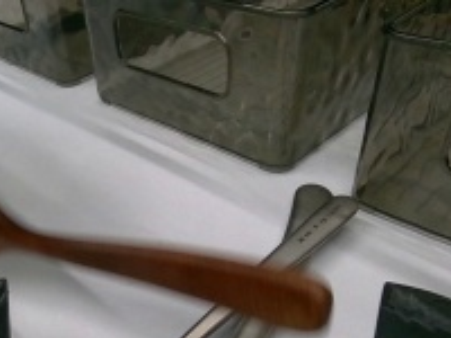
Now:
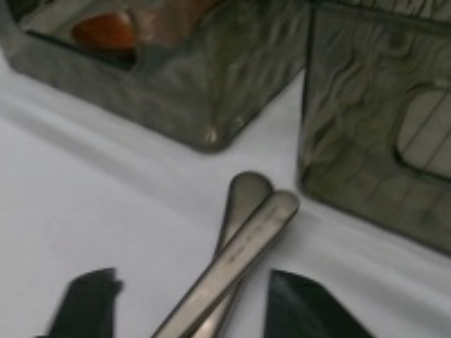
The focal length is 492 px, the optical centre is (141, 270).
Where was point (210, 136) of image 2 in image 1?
[280, 155]
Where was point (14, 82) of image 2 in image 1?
[104, 110]
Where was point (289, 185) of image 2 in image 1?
[348, 195]
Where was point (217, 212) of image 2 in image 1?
[284, 213]
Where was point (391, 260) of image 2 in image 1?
[437, 258]
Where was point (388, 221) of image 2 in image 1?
[435, 228]
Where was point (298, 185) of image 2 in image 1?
[355, 197]
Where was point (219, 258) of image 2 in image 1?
[289, 239]
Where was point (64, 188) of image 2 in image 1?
[148, 186]
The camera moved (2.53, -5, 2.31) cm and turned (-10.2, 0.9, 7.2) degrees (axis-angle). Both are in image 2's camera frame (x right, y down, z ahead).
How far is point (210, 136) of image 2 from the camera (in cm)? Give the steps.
Same point in image 1: (280, 155)
Lens distortion: small
Corrected for the turn = (280, 155) rotated by (10.2, -0.9, -7.2) degrees = (258, 41)
Shift in y = 41 - 136 = -95 px
Pixels from centre = 41 - 270 = -229 px
Depth = (focal length * move down - pixels from centre * move ahead) / shift = (492 * (-5) - (-229) * 2.31) / (-95) = (-2460 - (-528.99)) / (-95) = -1931.01 / (-95) = 20.3 cm
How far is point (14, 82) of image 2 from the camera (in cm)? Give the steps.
Same point in image 1: (104, 110)
Lens distortion: small
Corrected for the turn = (104, 110) rotated by (10.2, -0.9, -7.2) degrees = (66, 13)
Shift in y = 13 - 82 = -69 px
Pixels from centre = 13 - 270 = -257 px
Depth = (focal length * move down - pixels from centre * move ahead) / shift = (492 * (-5) - (-257) * 2.31) / (-69) = (-2460 - (-593.67)) / (-69) = -1866.33 / (-69) = 27.0 cm
